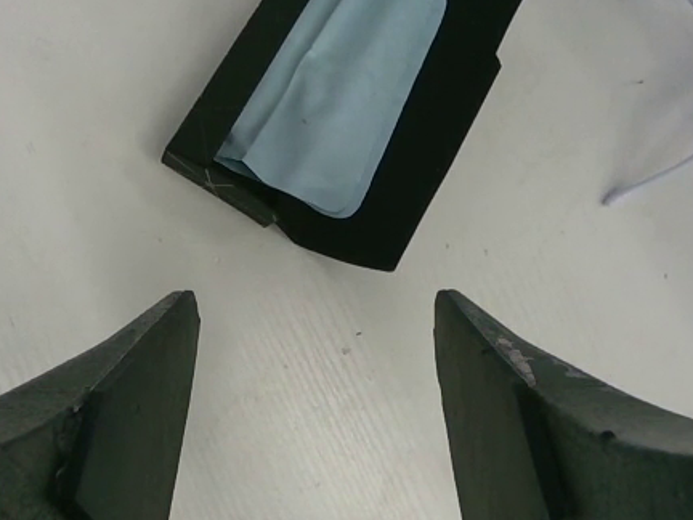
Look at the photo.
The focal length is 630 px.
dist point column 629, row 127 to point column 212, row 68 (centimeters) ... 23
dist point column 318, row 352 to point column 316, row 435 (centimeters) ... 3
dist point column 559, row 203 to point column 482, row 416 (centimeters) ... 24
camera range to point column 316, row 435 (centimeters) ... 26
